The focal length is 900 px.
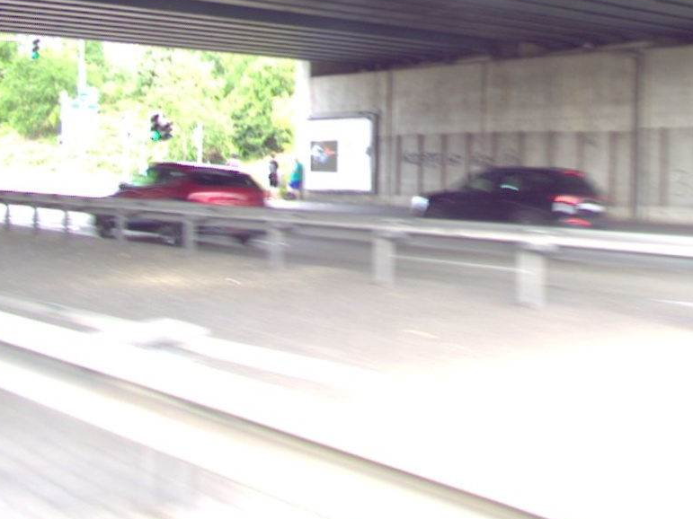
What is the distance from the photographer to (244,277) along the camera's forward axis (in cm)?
1055

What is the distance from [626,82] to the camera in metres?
23.2

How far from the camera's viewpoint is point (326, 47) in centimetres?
2823

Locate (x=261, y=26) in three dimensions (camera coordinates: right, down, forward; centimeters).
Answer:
(-236, -626, 2449)

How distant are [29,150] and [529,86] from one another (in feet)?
201

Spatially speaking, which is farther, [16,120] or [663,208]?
[16,120]

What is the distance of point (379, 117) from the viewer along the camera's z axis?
3068 centimetres

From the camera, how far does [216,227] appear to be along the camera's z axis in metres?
15.5

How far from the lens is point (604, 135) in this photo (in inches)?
939

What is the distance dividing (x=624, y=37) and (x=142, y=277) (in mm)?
17979

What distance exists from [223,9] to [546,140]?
9.78 metres

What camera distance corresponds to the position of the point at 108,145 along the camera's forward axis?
79.3 meters

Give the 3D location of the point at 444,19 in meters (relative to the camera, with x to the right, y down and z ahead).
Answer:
(2.47, -5.87, 21.95)

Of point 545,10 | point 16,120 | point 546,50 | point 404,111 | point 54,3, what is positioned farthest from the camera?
point 16,120

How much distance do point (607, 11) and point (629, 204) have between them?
188 inches

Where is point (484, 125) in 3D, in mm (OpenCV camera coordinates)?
(4274, -4013, 27152)

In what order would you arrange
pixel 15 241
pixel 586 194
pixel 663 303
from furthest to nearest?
pixel 586 194 → pixel 15 241 → pixel 663 303

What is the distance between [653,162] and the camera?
2283 centimetres

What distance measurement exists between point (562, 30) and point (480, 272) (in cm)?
1196

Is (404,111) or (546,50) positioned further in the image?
(404,111)

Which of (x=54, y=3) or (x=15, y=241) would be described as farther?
(x=54, y=3)

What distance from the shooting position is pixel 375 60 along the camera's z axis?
3156 cm

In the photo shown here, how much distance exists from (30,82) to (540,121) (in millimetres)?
64159
